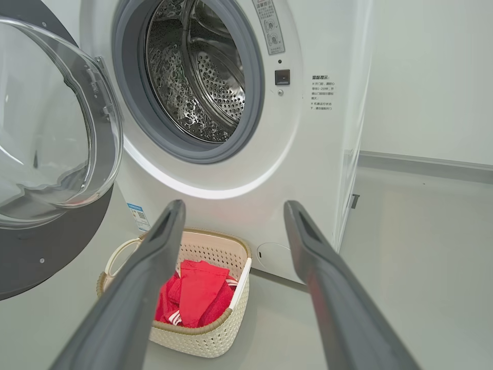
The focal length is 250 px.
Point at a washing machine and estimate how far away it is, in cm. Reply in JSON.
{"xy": [252, 93], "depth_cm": 38.2}
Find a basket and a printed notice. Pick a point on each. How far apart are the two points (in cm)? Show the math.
Basket: at (218, 248), depth ≈ 56.0 cm
Printed notice: at (323, 86), depth ≈ 31.6 cm
Gap in the image plane ≈ 28.3 cm
Depth gap = 56.0 − 31.6 = 24.4 cm
Distance = √(gap in the image plane² + depth gap²) = √(28.3² + 24.4²) = 37.4 cm
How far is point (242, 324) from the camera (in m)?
0.52
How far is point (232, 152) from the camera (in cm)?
46.1
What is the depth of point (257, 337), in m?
0.49
